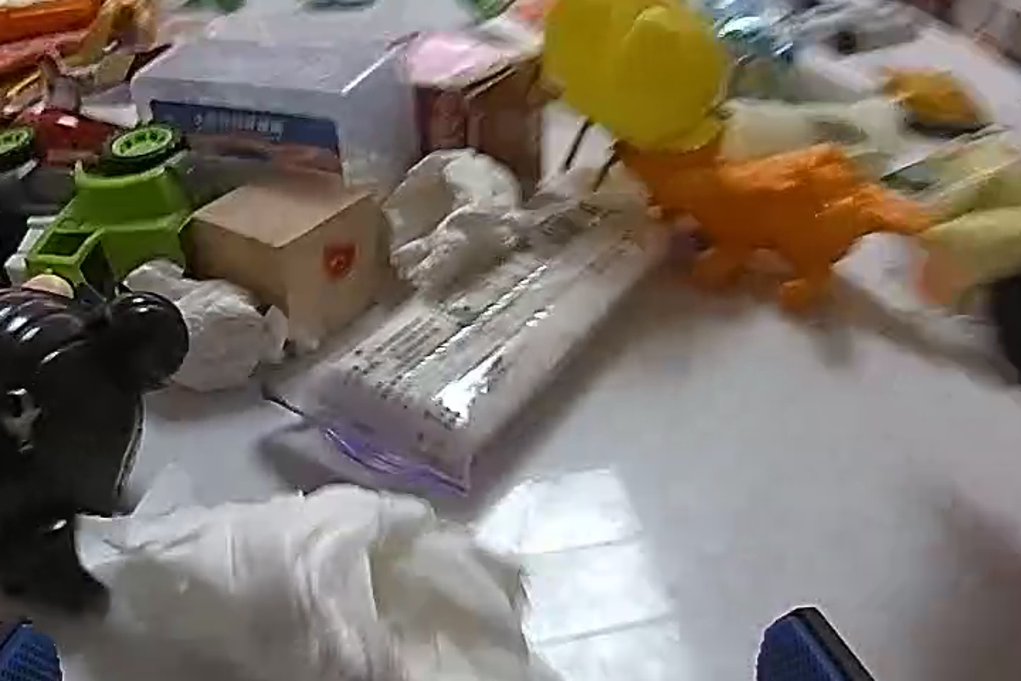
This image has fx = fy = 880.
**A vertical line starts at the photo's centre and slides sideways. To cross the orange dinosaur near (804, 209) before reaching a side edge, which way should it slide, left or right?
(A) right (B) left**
A

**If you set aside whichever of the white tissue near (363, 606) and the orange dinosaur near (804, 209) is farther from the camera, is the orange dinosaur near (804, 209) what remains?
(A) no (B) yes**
A

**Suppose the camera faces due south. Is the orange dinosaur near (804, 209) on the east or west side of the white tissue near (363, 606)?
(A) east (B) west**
B

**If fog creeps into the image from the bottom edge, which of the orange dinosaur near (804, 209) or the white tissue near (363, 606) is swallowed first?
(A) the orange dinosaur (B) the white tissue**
B

